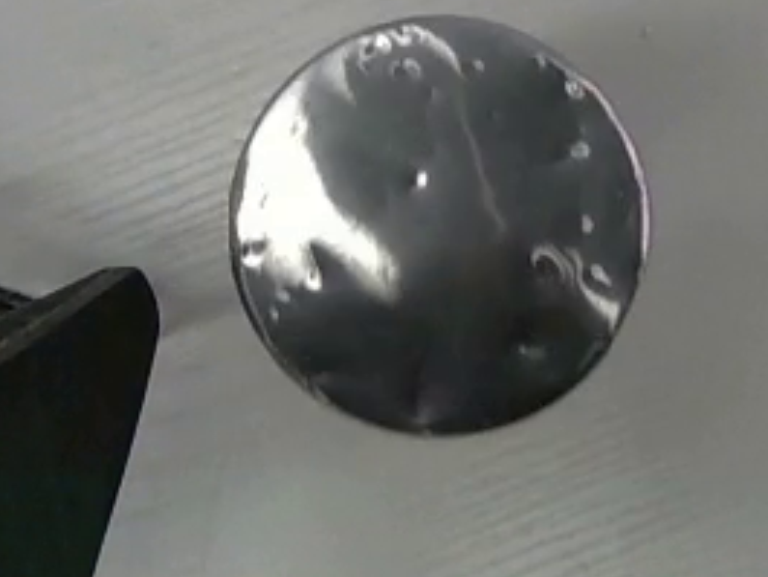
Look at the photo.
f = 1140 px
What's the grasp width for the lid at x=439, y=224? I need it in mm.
Approximately 54 millimetres

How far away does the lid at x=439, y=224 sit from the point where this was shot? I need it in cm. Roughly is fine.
Approximately 15 centimetres

